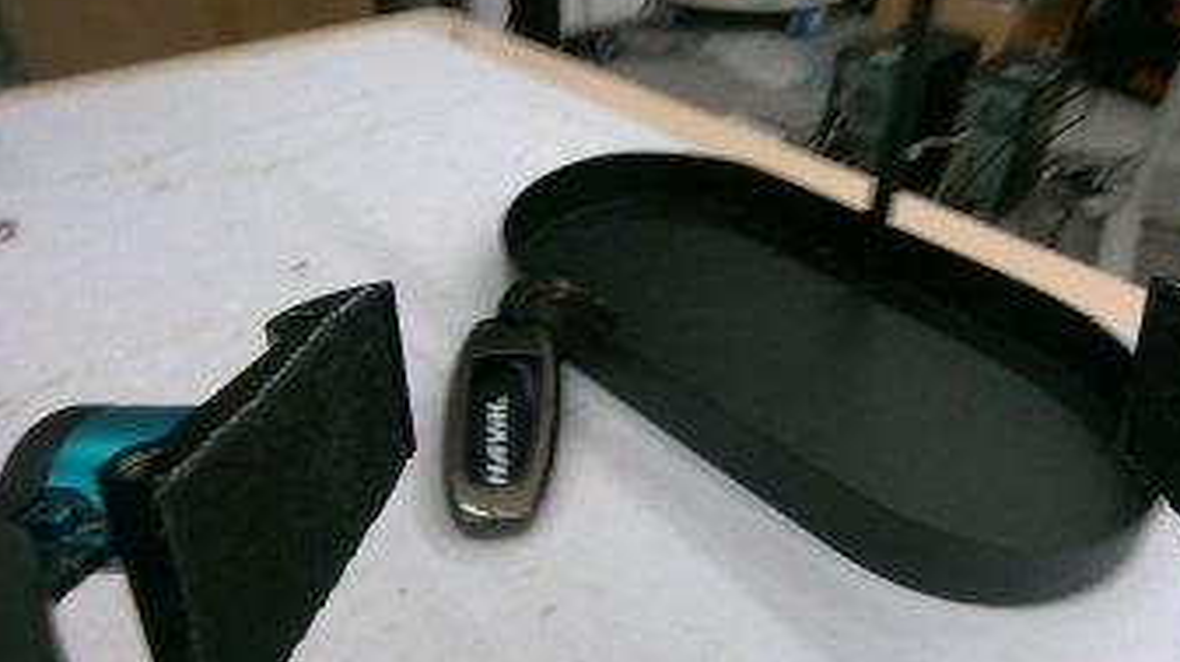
Question: Please work out how wide the key fob is. Reply in plain English.
Answer: Something like 3.7 centimetres.

